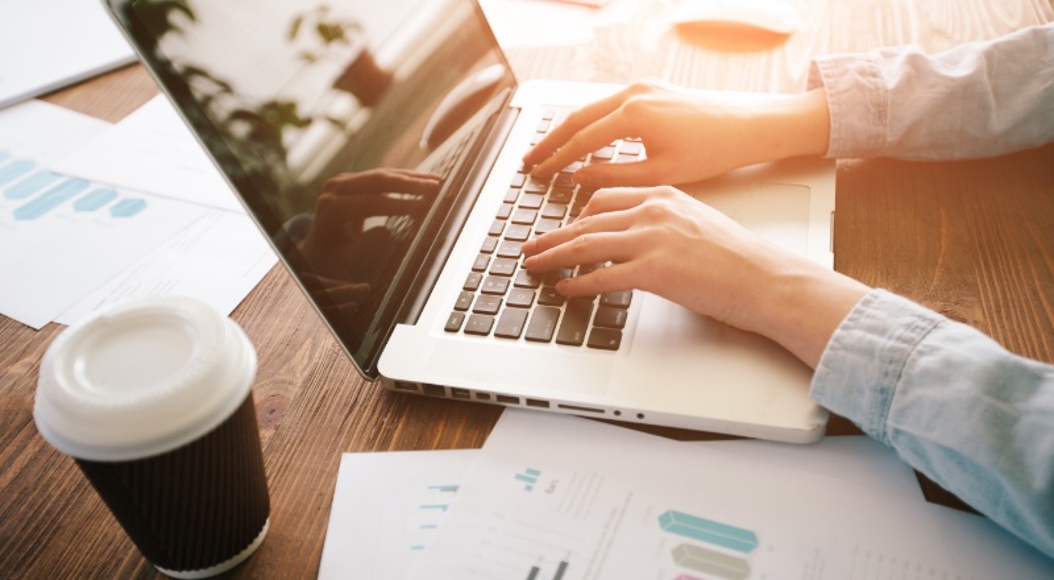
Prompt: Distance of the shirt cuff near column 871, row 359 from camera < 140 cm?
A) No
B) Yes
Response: B

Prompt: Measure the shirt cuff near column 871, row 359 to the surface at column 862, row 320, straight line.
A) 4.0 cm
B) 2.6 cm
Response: B

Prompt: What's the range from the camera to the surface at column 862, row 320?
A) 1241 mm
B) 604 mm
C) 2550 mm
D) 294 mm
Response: B

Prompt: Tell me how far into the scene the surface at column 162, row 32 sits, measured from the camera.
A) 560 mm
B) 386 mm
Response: A

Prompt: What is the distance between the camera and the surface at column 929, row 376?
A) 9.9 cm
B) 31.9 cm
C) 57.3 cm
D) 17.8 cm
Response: C

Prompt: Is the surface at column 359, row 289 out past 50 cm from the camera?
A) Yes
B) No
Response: A

